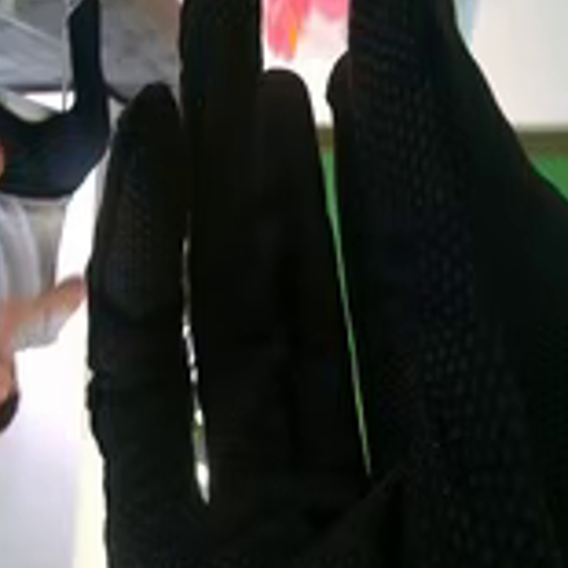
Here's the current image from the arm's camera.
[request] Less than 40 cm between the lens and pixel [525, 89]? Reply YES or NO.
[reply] YES.
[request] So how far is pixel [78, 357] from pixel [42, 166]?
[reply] 127.9 cm.
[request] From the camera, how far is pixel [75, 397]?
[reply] 287.0 cm.
